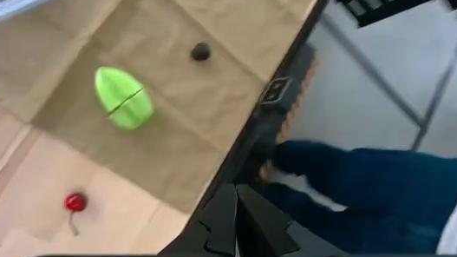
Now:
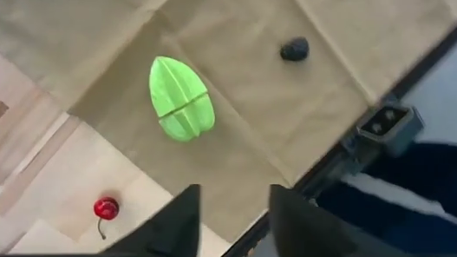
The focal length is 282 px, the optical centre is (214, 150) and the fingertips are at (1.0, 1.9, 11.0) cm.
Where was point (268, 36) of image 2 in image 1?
[179, 45]
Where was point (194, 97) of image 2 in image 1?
[134, 92]
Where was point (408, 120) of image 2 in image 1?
[288, 84]
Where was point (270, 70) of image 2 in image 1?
[187, 70]
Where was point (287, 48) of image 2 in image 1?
[195, 51]
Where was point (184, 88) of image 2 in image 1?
[124, 86]
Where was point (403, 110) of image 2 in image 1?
[285, 79]
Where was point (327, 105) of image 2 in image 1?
[234, 90]
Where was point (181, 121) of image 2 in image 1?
[127, 111]
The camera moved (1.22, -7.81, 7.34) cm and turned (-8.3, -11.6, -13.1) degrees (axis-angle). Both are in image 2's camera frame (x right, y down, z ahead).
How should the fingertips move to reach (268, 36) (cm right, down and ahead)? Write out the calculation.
Same point in image 1: (179, 45)
Lens distortion: small
Without the rotation = (179, 45) rotated by (8.3, 11.6, 13.1) degrees = (267, -4)
Parallax in y = -4 − 36 = -40 px
Pixels from centre = -4 − 150 = -154 px
Depth = (focal length × move down − pixels from centre × move ahead) ÷ parallax = (282 × (-7.81) − (-154) × 7.34) ÷ (-40) = (-2202.42 − (-1130.36)) ÷ (-40) = -1072.06 ÷ (-40) = 26.8 cm
Right of the camera = (x − centre x) × depth ÷ focal length = (268 − 214) × 26.8 ÷ 282 = 5.1 cm
Down from the camera = (y − centre y) × depth ÷ focal length = (36 − 150) × 26.8 ÷ 282 = -10.8 cm
From the fingertips = (right, down, depth) − fingertips = (5.1, -10.8, 26.8) − (1.0, 1.9, 11.0) = (4.1, -12.7, 15.8) cm
Between the fingers? no
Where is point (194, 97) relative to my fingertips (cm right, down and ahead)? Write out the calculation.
Same point in image 1: (134, 92)
Lens distortion: small
Without the rotation = (134, 92) rotated by (8.3, 11.6, 13.1) degrees = (210, 40)
Parallax in y = 40 − 97 = -57 px
Pixels from centre = 40 − 150 = -110 px
Depth = (focal length × move down − pixels from centre × move ahead) ÷ parallax = (282 × (-7.81) − (-110) × 7.34) ÷ (-57) = (-2202.42 − (-807.4)) ÷ (-57) = -1395.02 ÷ (-57) = 24.5 cm
Right of the camera = (x − centre x) × depth ÷ focal length = (194 − 214) × 24.5 ÷ 282 = -1.7 cm
Down from the camera = (y − centre y) × depth ÷ focal length = (97 − 150) × 24.5 ÷ 282 = -4.6 cm
From the fingertips = (right, down, depth) − fingertips = (-1.7, -4.6, 24.5) − (1.0, 1.9, 11.0) = (-2.7, -6.5, 13.5) cm
Between the fingers? no
